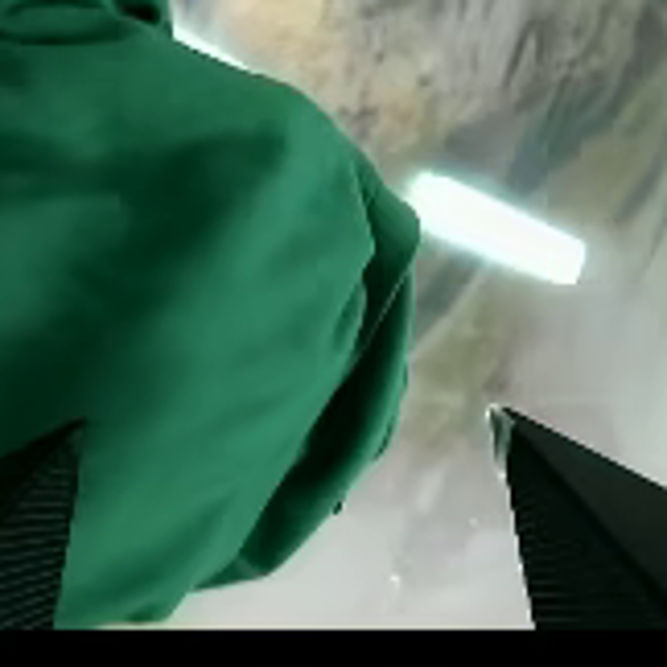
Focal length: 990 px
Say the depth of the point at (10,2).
Close to 20.4 cm.
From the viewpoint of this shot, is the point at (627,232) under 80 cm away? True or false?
true
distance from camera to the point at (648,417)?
It's 50.9 cm away.
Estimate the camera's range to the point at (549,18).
Roughly 35.6 cm.
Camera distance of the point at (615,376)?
It's 46.8 cm away.
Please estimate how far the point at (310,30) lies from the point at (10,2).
roughly 10.0 cm
